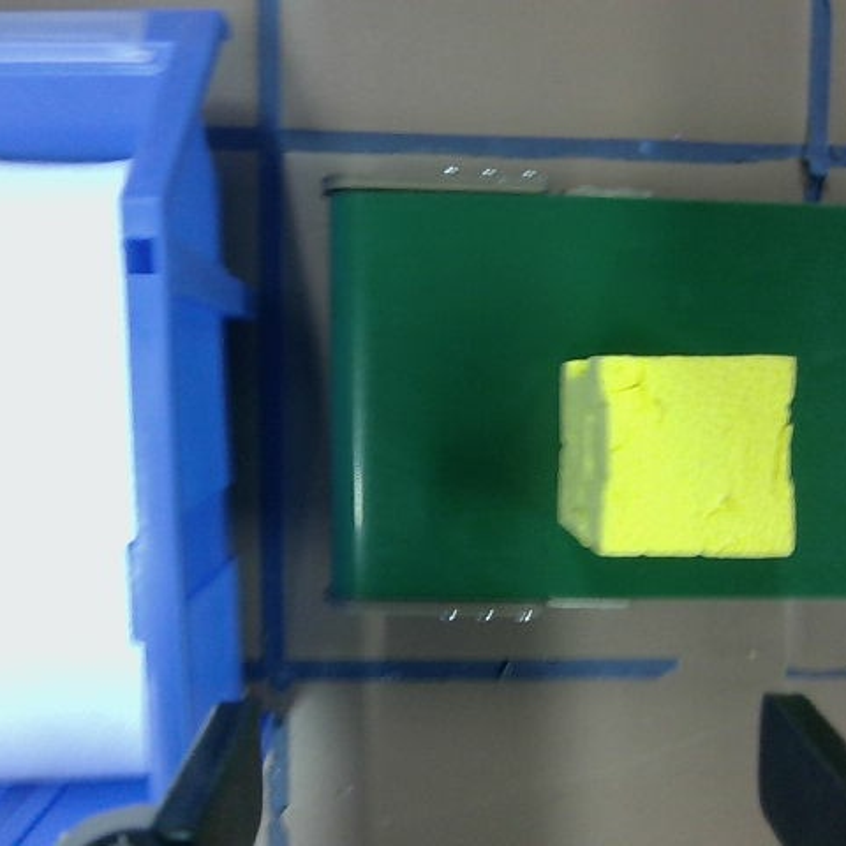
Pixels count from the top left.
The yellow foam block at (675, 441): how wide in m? 0.075 m wide.
